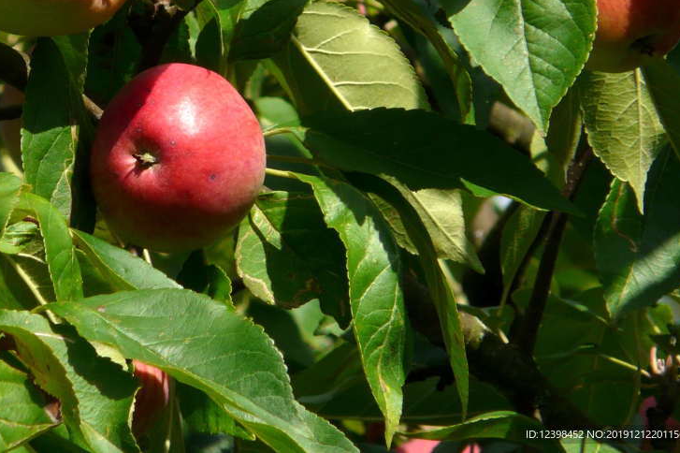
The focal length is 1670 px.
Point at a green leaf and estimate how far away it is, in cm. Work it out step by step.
Position in the image: (429, 154)
Endpoints: (309, 124), (571, 205)
Size in the image = sqrt((571 - 309)^2 + (205 - 124)^2) = 274 px
Physical size ≈ 9.8 cm
Depth = focal length * physical size / size in the image = 1670 * 9.8 / 274 = 59.7 cm
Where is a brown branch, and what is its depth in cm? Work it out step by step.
Position in the image: (548, 257)
Endpoints: (522, 349), (585, 142)
Size in the image = sqrt((585 - 522)^2 + (349 - 142)^2) = 216 px
Physical size ≈ 9.4 cm
Depth = focal length * physical size / size in the image = 1670 * 9.4 / 216 = 72.7 cm
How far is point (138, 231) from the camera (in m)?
0.58
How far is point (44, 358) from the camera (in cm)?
52.2
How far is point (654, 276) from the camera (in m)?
0.66
